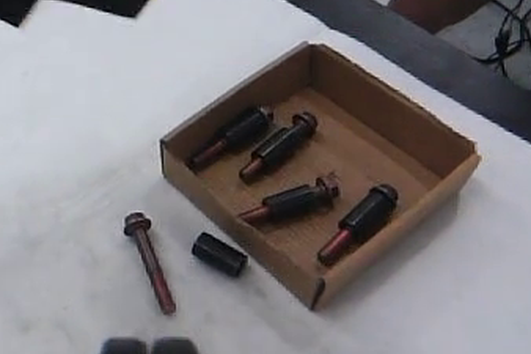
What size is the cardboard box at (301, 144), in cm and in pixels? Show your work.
True size ≈ 15.8 cm
Edge pixels: (239, 87), (402, 237)
Apparent size = √((402 - 239)² + (237 - 87)²) = 222 px
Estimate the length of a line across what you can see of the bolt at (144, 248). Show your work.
True size ≈ 7.2 cm
Edge pixels: (133, 213), (164, 313)
Apparent size = √((164 - 133)² + (313 - 213)²) = 105 px
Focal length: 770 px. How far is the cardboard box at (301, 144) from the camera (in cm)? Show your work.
Depth = focal length × true size / apparent size = 770 × 15.8 / 222 = 54.8 cm
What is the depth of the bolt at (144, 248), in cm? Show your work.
Depth = focal length × true size / apparent size = 770 × 7.2 / 105 = 52.8 cm
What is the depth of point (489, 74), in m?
0.61
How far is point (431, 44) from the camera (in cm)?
63.0
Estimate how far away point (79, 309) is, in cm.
49.4
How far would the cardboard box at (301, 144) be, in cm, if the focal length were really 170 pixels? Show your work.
Depth = focal length × true size / apparent size = 170 × 15.8 / 222 = 12.1 cm
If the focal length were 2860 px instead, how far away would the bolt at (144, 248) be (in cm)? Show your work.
Depth = focal length × true size / apparent size = 2860 × 7.2 / 105 = 196.1 cm
